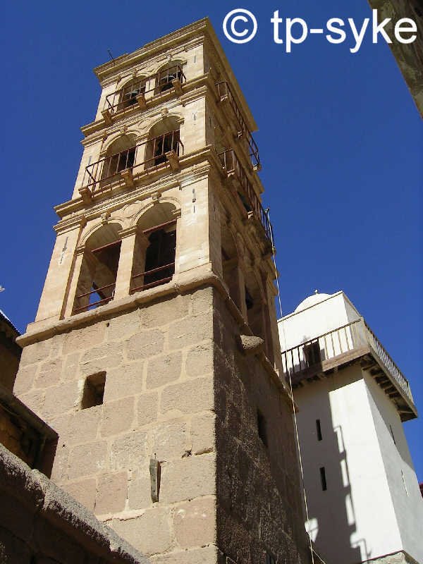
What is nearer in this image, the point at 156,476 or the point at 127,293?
the point at 156,476

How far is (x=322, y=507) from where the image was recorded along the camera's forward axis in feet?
43.9

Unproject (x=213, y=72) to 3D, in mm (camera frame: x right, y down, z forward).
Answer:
(69, -5834, 16453)

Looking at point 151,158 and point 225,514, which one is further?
point 151,158

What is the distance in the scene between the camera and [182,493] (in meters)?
6.48

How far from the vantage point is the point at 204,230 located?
9977 mm

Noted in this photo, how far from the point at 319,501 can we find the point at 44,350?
7675 millimetres

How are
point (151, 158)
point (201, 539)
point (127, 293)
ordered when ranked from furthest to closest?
point (151, 158) > point (127, 293) > point (201, 539)

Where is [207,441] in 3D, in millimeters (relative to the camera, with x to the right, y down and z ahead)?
(-44, 1831, 6781)

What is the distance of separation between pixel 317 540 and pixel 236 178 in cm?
810

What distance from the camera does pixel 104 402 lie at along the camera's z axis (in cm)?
794

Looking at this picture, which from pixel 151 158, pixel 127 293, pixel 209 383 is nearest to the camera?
pixel 209 383

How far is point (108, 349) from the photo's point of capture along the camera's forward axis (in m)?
8.68

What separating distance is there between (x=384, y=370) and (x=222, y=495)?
383 inches

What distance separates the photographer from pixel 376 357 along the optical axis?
1499 centimetres

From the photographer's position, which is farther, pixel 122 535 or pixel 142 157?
pixel 142 157

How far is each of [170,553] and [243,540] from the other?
37.7 inches

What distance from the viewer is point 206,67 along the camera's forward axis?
1557 cm

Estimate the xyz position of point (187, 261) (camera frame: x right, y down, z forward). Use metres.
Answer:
(-0.38, -0.33, 9.52)

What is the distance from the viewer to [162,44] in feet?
57.5

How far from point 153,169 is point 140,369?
5238 mm

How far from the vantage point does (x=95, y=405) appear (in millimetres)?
8500

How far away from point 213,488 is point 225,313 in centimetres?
298
